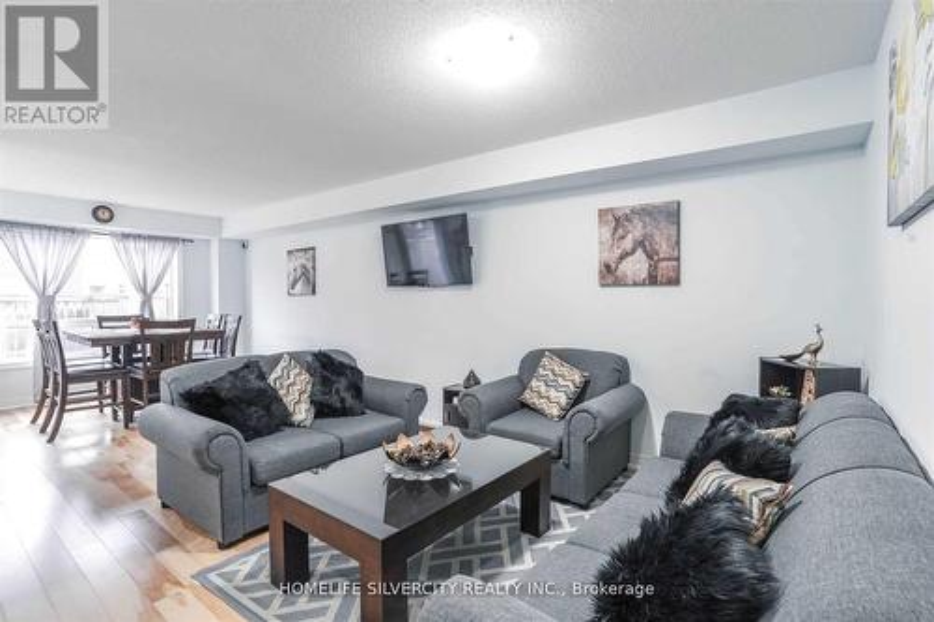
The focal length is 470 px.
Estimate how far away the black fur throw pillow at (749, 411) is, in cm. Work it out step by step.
Endpoints: (716, 411), (799, 416)
Real size ~ 36.3 cm
Size in the image = sqrt((799 - 716)**2 + (416 - 411)**2) = 83 px
Depth = focal length * real size / size in the image = 470 * 36.3 / 83 = 205.6 cm
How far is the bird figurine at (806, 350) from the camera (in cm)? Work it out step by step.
Endpoints: (780, 359), (820, 324)
Real size ~ 28.2 cm
Size in the image = sqrt((820 - 780)**2 + (359 - 324)**2) = 53 px
Depth = focal length * real size / size in the image = 470 * 28.2 / 53 = 250.1 cm
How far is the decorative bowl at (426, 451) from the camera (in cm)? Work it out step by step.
Endpoints: (383, 454), (460, 442)
Real size ~ 34.7 cm
Size in the image = sqrt((460 - 383)**2 + (454 - 442)**2) = 78 px
Depth = focal length * real size / size in the image = 470 * 34.7 / 78 = 209.1 cm
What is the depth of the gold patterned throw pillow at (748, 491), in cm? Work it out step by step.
Endpoints: (698, 475), (778, 516)
Real size ~ 23.3 cm
Size in the image = sqrt((778 - 698)**2 + (516 - 475)**2) = 90 px
Depth = focal length * real size / size in the image = 470 * 23.3 / 90 = 121.7 cm
